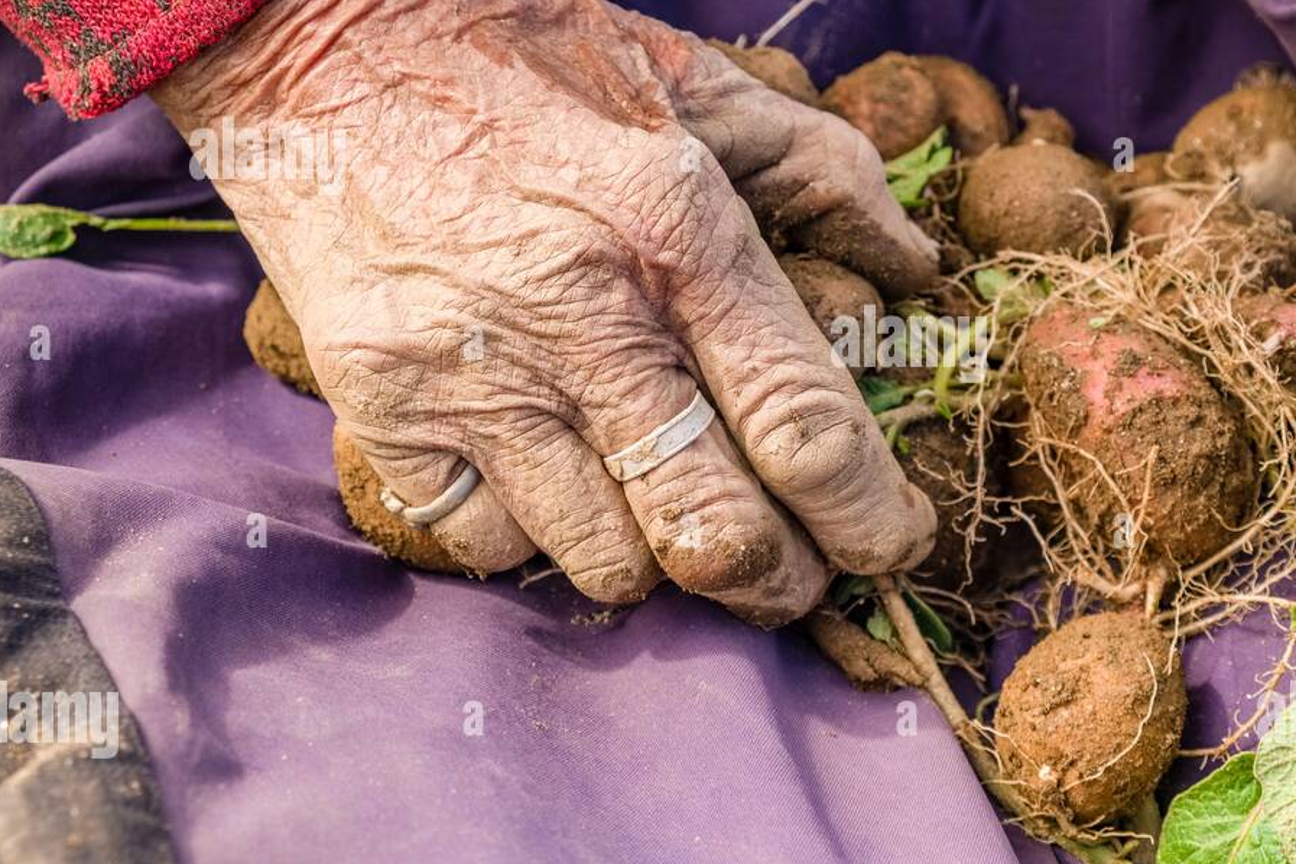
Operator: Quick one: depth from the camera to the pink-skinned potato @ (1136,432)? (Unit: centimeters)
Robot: It's about 36.9 cm away.
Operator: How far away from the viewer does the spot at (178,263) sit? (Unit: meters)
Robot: About 0.409 m from the camera.
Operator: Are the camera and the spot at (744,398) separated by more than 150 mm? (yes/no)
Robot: yes
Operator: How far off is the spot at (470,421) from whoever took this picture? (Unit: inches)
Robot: I'd estimate 13.6 in.
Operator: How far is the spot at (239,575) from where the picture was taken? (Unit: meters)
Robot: 0.342 m or so.
